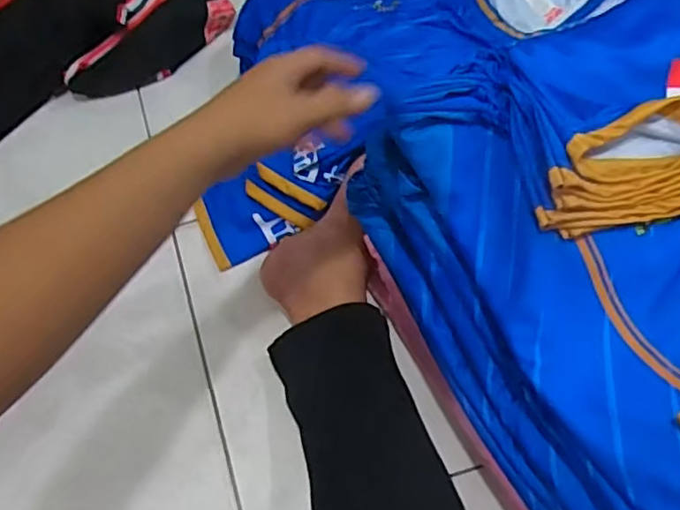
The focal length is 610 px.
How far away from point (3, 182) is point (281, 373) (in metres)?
0.558

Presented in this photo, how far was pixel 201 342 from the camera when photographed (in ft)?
2.321

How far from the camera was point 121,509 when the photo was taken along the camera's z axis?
0.612 meters

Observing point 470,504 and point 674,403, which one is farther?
point 470,504

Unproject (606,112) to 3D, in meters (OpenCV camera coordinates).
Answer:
(0.218, -0.116, 0.526)

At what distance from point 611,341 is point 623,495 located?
4.88 inches

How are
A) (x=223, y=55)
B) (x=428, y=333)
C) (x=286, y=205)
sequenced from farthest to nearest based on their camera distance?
(x=223, y=55)
(x=286, y=205)
(x=428, y=333)

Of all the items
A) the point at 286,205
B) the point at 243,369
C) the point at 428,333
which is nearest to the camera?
the point at 428,333

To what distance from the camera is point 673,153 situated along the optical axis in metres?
0.535

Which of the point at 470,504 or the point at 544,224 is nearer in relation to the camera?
the point at 544,224

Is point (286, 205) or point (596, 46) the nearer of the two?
point (596, 46)

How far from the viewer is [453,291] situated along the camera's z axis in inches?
22.10

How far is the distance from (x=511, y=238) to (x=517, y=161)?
6.2 cm

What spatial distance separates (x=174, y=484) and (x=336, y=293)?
269 mm

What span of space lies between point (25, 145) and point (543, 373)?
833mm

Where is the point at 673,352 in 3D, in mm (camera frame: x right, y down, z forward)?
(257, 76, 483)

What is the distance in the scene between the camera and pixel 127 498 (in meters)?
0.615

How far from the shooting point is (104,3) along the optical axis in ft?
3.222

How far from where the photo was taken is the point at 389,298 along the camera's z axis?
2.338 ft

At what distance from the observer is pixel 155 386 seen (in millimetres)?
672

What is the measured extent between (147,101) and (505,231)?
630mm

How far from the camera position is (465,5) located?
2.609 ft

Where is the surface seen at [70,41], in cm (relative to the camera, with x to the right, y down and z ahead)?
(-43.2, -33.9, 97.9)
